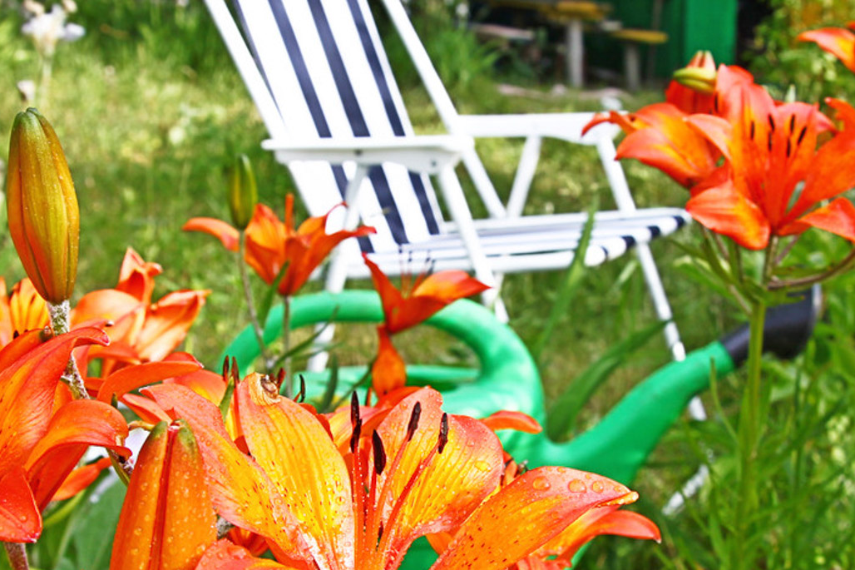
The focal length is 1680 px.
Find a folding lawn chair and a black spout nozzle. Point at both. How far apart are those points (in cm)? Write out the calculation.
Folding lawn chair: pixel (374, 132), depth ≈ 265.7 cm
Black spout nozzle: pixel (781, 328), depth ≈ 139.1 cm
Difference in the image plane ≈ 57.6 cm
Depth difference = 265.7 − 139.1 = 126.6 cm
Total distance = √(difference in the image plane² + depth difference²) = √(57.6² + 126.6²) = 139.1 cm
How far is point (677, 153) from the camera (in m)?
1.03
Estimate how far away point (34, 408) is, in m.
0.73
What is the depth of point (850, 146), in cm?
99.5
